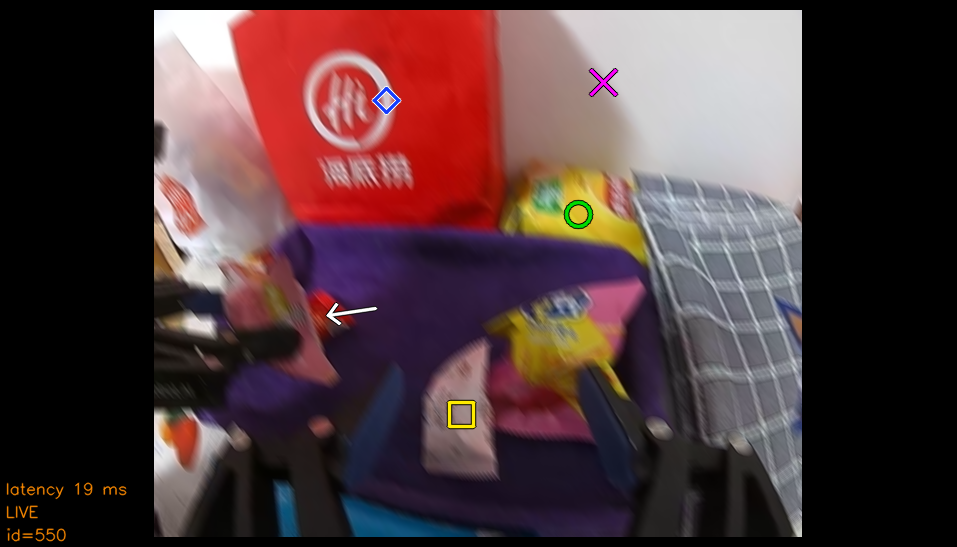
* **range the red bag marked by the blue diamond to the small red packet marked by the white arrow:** 17 cm
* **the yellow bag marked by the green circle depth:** 26 cm
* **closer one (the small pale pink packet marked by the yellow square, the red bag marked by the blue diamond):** the small pale pink packet
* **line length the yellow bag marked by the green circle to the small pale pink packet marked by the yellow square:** 19 cm
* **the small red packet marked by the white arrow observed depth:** 21 cm
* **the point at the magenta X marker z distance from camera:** 24 cm
